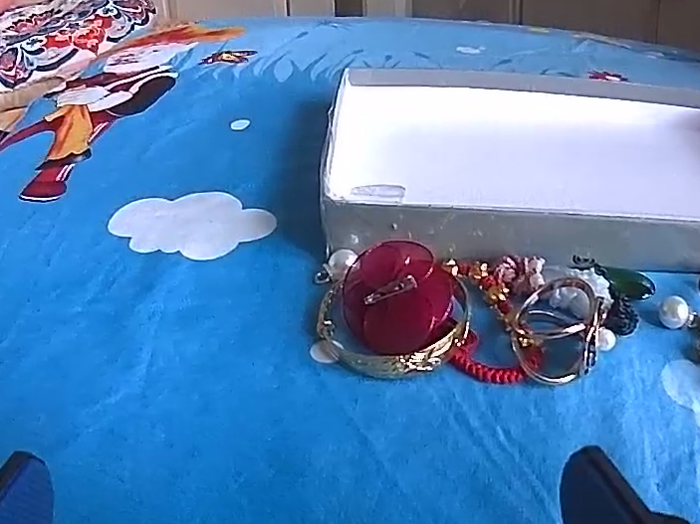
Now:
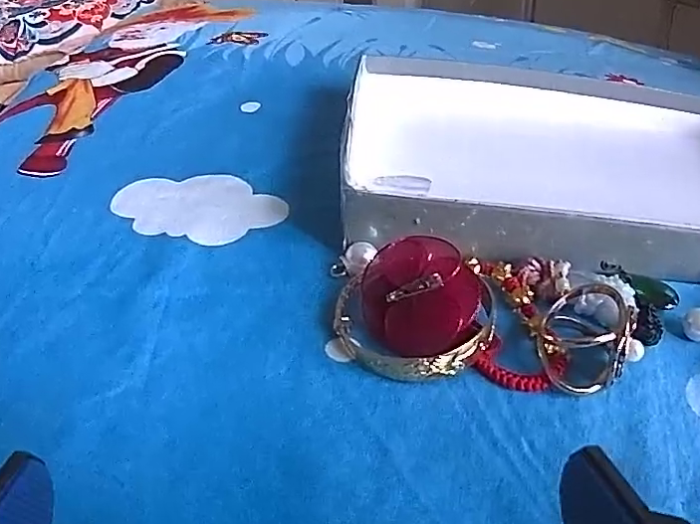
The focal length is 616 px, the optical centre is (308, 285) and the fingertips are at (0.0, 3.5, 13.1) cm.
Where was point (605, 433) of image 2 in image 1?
[580, 419]
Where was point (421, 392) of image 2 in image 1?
[400, 387]
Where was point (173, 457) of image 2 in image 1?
[170, 456]
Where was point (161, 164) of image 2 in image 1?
[156, 184]
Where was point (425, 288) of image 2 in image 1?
[400, 289]
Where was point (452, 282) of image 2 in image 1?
[426, 283]
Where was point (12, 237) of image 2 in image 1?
[15, 259]
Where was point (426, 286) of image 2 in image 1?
[401, 288]
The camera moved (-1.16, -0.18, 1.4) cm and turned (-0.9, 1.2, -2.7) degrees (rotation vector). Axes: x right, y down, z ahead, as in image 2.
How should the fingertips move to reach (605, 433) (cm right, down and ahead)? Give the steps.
Match in image 1: (580, 419)
Lens distortion: too large to triangulate
Depth by eye: about 19.0 cm
Right of the camera: about 10.3 cm
Down from the camera: about 5.1 cm
Offset = (right, down, depth) - fingertips = (10.3, 5.1, 19.0) - (0.0, 3.5, 13.1) = (10.3, 1.6, 5.9) cm
Between the fingers? no
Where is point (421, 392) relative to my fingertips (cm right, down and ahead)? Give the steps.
Match in image 1: (400, 387)
Lens distortion: small
With the camera's turn undone = (400, 387) rotated by (0.9, -1.2, 2.7) degrees = (382, 381)
Parallax in x = 382 - 421 = -39 px
Pixels from centre = 382 - 308 = 74 px
Depth = (focal length * move right - pixels from centre * move ahead) / parallax = (616 * (-1.16) - 74 * 1.4) / (-39) = (-714.56 - 103.6) / (-39) = -818.16 / (-39) = 21.0 cm
Right of the camera: about 4.0 cm
Down from the camera: about 3.7 cm
Offset = (right, down, depth) - fingertips = (4.0, 3.7, 21.0) - (0.0, 3.5, 13.1) = (4.0, 0.2, 7.9) cm
Between the fingers? no
